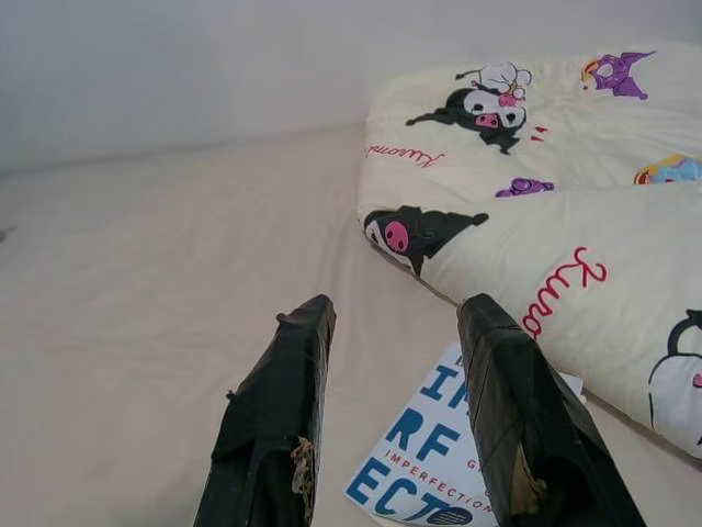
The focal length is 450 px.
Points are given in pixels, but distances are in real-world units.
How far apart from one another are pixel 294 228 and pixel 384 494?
0.44 meters

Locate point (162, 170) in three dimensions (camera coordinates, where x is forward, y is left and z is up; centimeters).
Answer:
(98.8, 42.1, 19.5)

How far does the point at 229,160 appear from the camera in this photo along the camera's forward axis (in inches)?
37.56

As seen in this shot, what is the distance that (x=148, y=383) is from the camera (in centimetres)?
55.1

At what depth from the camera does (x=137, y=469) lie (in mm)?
469

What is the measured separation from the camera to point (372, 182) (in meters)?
0.69

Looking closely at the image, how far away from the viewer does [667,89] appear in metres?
0.70

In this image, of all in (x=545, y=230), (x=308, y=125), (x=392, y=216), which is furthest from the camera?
(x=308, y=125)

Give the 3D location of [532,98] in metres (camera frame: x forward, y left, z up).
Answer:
(0.777, -0.317, 0.281)

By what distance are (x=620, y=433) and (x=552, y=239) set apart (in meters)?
0.18

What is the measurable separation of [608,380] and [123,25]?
1.01 metres

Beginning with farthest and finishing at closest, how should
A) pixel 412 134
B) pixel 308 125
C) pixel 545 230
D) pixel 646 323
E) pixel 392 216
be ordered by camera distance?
pixel 308 125, pixel 412 134, pixel 392 216, pixel 545 230, pixel 646 323

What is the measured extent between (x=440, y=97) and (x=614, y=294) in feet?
1.78

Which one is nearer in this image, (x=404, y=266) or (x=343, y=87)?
(x=404, y=266)

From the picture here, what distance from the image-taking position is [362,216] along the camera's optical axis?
636mm

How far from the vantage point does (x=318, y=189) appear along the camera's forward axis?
79.6 centimetres

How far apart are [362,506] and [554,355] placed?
0.726ft

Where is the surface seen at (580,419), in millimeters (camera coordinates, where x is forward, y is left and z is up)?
(69, -36, -25)

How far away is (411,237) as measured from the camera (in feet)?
1.74

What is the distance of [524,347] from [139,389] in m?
0.57

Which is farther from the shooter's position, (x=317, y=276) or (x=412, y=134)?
(x=412, y=134)

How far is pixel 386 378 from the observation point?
1.583 ft

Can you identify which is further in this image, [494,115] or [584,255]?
[494,115]
